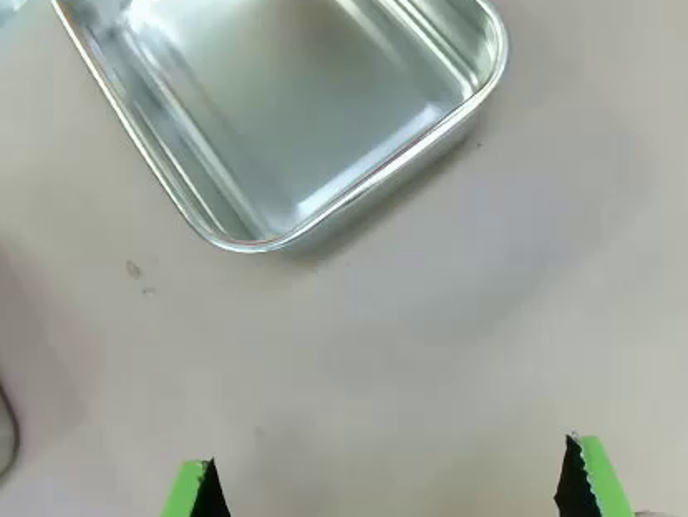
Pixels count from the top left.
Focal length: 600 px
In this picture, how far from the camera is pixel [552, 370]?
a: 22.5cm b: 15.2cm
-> a
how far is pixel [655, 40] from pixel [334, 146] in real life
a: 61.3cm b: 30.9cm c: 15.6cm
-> c
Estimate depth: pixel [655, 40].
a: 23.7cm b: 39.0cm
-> a
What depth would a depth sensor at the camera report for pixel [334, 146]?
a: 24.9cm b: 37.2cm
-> a
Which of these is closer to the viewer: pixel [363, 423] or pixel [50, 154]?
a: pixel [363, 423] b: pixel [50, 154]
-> a
